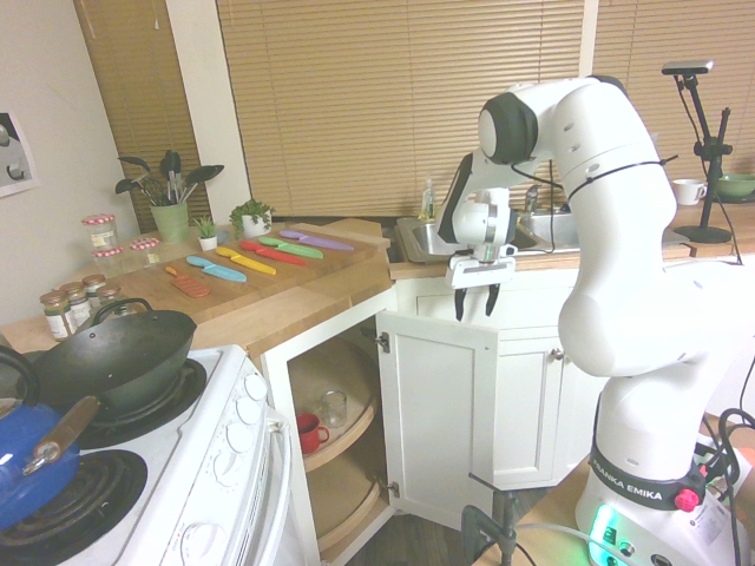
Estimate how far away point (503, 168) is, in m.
0.842
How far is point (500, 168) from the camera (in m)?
0.845
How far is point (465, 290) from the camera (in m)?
1.195
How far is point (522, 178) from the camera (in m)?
0.859
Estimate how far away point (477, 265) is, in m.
1.176
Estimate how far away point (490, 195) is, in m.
1.086
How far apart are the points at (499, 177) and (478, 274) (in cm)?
36.4
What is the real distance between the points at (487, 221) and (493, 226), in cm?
1.8
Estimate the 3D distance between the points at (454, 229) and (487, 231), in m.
0.072
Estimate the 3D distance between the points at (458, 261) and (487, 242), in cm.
11.2
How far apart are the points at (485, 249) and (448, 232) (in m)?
0.144
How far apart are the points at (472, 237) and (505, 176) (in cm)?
21.3
